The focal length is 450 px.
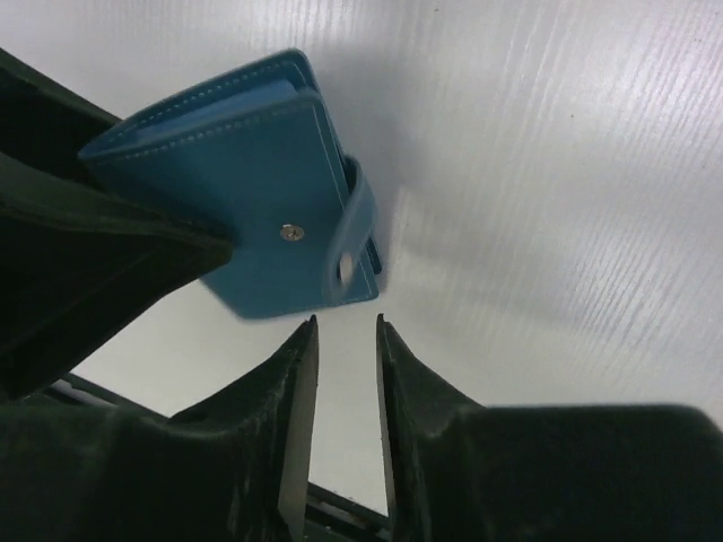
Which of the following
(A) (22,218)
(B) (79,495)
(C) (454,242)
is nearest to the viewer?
(B) (79,495)

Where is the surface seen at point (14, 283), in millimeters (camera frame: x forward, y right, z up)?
(108, -86, -3)

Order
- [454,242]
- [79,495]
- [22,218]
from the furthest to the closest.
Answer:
[454,242] > [22,218] > [79,495]

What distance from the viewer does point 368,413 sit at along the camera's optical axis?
0.778ft

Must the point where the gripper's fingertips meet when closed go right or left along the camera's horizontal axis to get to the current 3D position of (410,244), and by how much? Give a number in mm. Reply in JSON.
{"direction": "right", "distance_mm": 27}

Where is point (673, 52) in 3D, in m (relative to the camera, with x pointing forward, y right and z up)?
(0.147, 0.104, 0.074)

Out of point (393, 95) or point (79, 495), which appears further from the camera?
point (393, 95)

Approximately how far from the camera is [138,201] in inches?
5.73

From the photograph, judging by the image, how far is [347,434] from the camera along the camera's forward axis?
247 millimetres

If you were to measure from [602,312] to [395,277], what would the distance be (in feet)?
0.290

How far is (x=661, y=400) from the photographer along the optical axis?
0.184 metres

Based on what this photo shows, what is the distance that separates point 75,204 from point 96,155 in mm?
42

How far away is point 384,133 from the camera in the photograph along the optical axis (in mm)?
187

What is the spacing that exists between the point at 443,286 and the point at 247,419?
140 millimetres

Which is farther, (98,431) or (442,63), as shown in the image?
(442,63)

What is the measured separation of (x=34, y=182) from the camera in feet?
0.312

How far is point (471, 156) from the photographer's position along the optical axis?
0.179m

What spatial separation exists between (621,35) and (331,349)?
0.591ft

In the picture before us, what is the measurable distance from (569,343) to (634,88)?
0.334ft

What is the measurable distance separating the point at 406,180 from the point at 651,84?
0.094m

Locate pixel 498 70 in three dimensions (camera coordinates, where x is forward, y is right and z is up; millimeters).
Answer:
(166, 50, 76)

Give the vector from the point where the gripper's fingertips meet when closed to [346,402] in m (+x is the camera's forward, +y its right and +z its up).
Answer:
(0.091, -0.004, -0.050)

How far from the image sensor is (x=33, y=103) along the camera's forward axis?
0.423ft

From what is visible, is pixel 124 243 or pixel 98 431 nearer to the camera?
pixel 98 431

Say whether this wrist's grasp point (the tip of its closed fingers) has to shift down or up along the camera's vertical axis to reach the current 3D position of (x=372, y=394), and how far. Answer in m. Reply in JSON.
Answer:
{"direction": "down", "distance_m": 0.044}

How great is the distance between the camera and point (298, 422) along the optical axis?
106mm

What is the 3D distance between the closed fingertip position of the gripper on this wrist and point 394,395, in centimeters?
6.0
